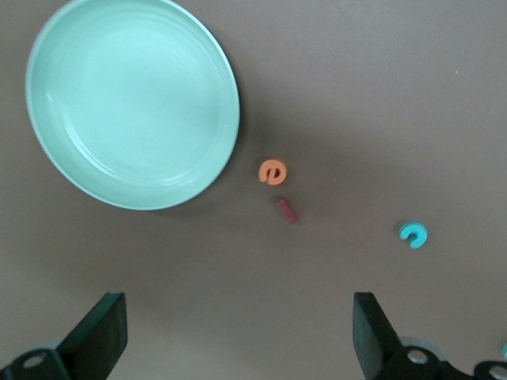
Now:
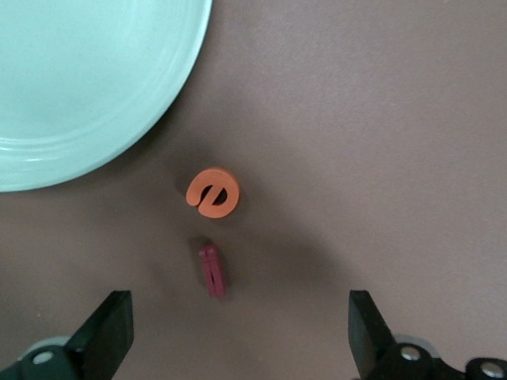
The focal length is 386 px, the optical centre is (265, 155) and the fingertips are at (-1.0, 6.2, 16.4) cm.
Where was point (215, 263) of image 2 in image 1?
[287, 207]
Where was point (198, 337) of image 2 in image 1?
[291, 247]
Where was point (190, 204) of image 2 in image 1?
[263, 181]
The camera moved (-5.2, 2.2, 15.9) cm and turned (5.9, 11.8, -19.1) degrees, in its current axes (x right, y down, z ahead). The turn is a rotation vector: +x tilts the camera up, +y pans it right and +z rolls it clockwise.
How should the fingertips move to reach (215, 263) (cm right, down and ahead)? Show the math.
In image 1: (287, 207)
Lens distortion: small
Corrected for the turn = (287, 207) rotated by (-5.9, -11.8, 19.1) degrees = (182, 240)
Disparity in x = 182 - 215 = -33 px
Pixels from centre = 182 - 265 = -83 px
Depth = (focal length * move right - pixels from centre * move ahead) / disparity = (386 * (-5.2) - (-83) * 15.9) / (-33) = (-2007.2 - (-1319.7)) / (-33) = -687.5 / (-33) = 20.8 cm
Right of the camera = (x - centre x) * depth / focal length = (215 - 265) * 20.8 / 386 = -2.7 cm
Down from the camera = (y - centre y) * depth / focal length = (263 - 155) * 20.8 / 386 = 5.8 cm
Offset = (right, down, depth) - fingertips = (-2.7, 5.8, 20.8) - (-1.0, 6.2, 16.4) = (-1.7, -0.4, 4.4) cm
Between the fingers? no
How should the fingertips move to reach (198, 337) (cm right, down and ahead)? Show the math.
In image 1: (291, 247)
Lens distortion: small
Corrected for the turn = (291, 247) rotated by (-5.9, -11.8, 19.1) degrees = (172, 282)
Disparity in y = 282 - 337 = -55 px
Pixels from centre = 282 - 155 = 127 px
Depth = (focal length * move down - pixels from centre * move ahead) / disparity = (386 * 2.2 - 127 * 15.9) / (-55) = (849.2 - 2019.3) / (-55) = -1170.1 / (-55) = 21.3 cm
Right of the camera ~ -3.7 cm
Down from the camera ~ 10.2 cm
Offset = (right, down, depth) - fingertips = (-3.7, 10.2, 21.3) - (-1.0, 6.2, 16.4) = (-2.7, 4.0, 4.9) cm
Between the fingers? no
